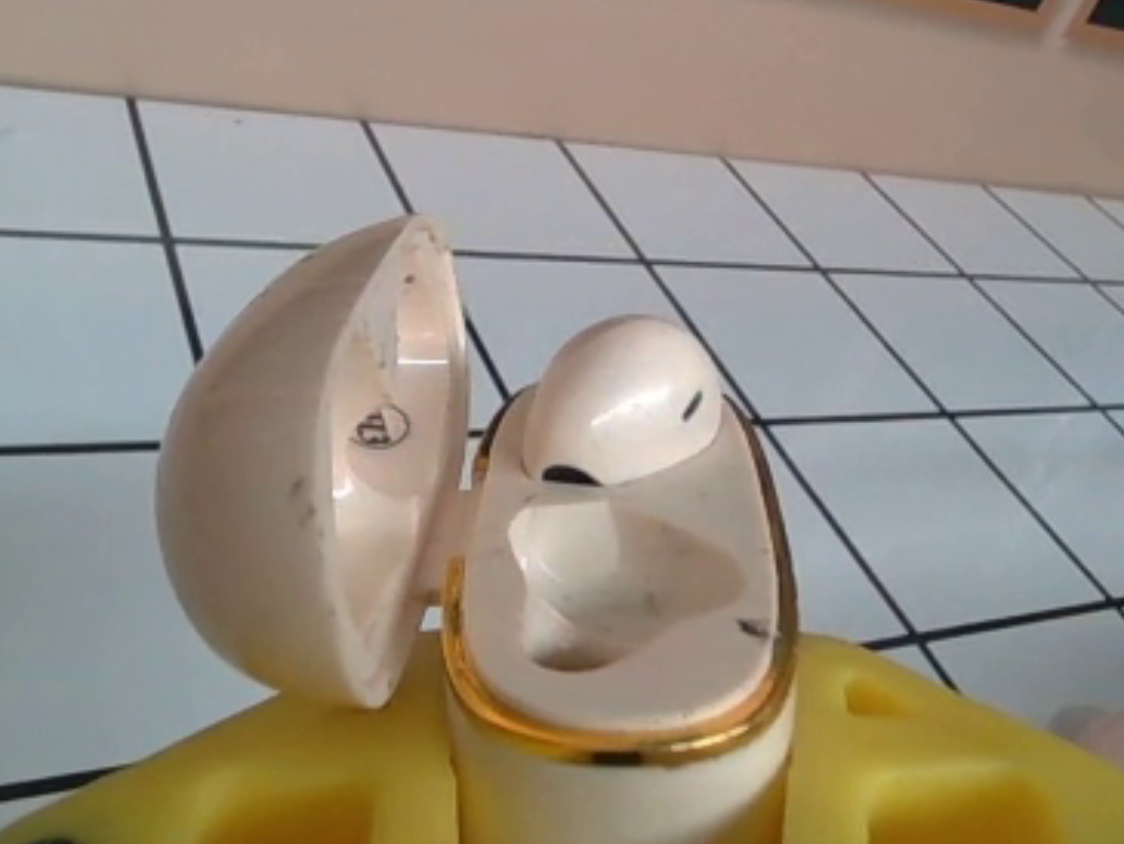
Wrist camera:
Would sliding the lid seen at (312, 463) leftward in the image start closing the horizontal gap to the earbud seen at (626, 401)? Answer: no
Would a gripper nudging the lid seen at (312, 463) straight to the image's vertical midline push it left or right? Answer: right
